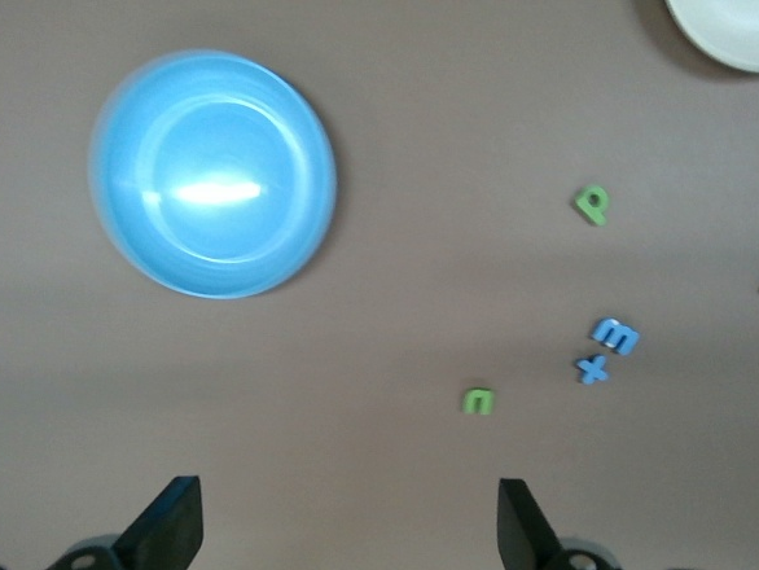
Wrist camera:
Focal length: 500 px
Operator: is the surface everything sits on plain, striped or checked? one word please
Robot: plain
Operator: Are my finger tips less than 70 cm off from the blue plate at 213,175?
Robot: yes
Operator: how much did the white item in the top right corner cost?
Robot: the photo can't tell me what it cost.
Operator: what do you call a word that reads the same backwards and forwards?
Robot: a palindrome
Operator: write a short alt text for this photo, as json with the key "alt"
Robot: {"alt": "a shiny blue dish and four small green and blue letters on a plain surface, with part of a white dish in the corner"}
